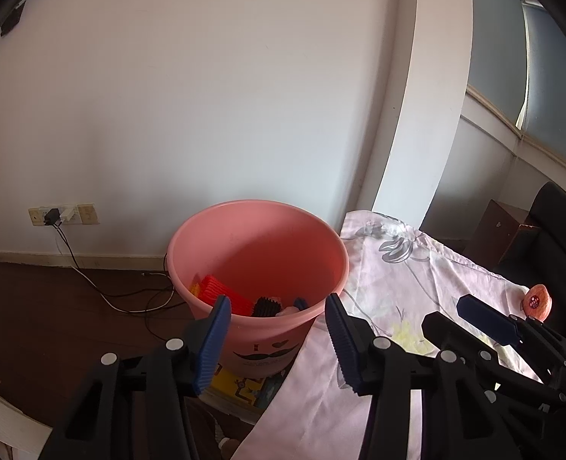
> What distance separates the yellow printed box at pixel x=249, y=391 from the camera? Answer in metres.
0.331
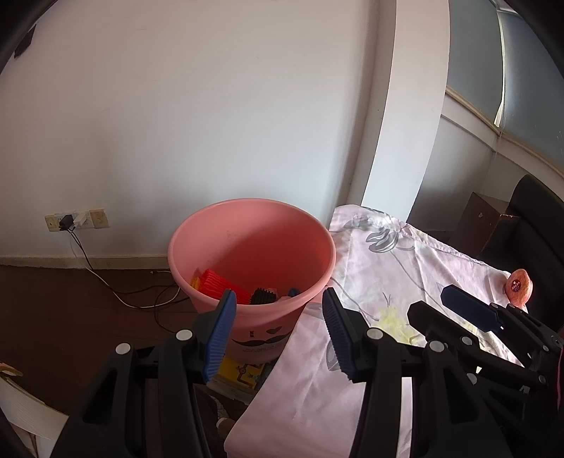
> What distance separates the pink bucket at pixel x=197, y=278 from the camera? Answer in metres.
0.332
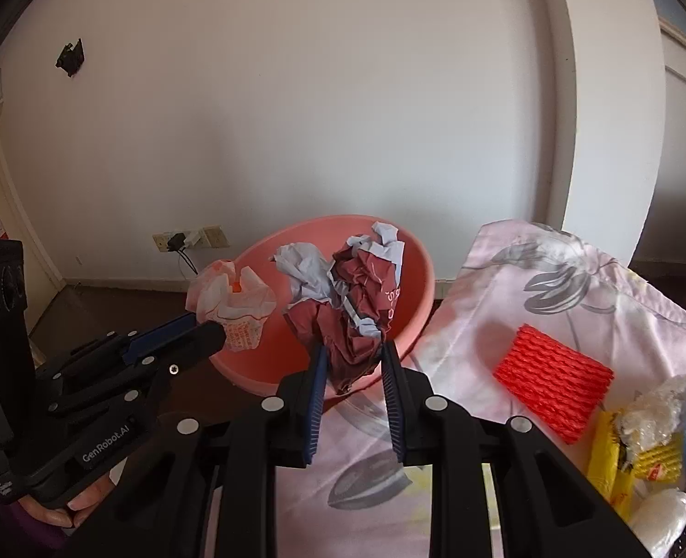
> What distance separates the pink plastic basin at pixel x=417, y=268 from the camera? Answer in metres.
0.254
